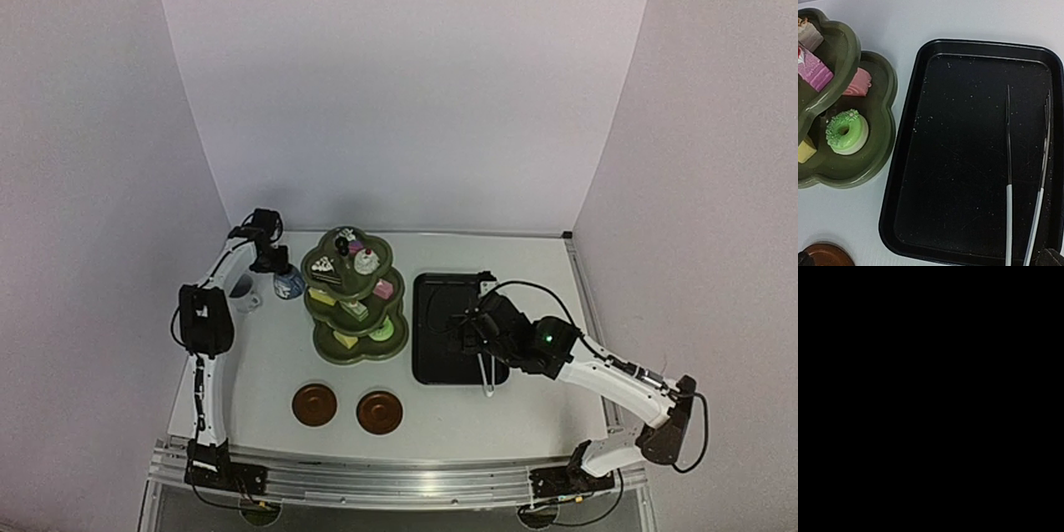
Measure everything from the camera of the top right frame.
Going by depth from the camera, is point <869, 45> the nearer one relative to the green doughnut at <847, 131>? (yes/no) no
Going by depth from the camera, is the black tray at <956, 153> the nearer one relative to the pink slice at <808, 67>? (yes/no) no
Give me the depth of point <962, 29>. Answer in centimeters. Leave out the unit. 45.6
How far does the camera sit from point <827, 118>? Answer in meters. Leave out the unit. 0.420
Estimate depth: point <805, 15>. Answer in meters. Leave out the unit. 0.326
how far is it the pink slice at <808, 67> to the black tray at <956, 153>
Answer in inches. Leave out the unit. 9.0
